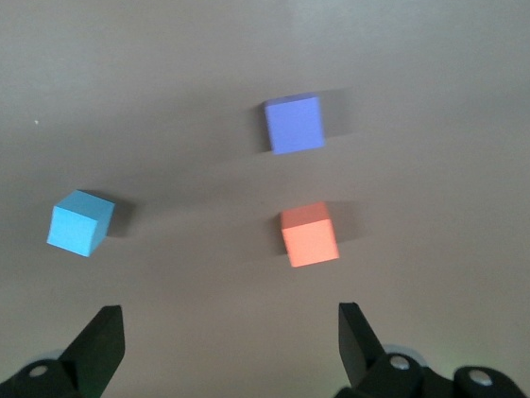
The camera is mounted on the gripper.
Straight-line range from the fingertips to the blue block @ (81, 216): 15.4 inches.
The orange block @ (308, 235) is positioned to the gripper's right.
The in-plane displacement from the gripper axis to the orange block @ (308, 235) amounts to 3.3 inches right and 2.2 inches down.
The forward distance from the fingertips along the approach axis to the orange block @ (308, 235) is 12.3 inches.
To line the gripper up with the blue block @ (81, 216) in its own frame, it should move 8.6 inches left and 1.3 inches down.
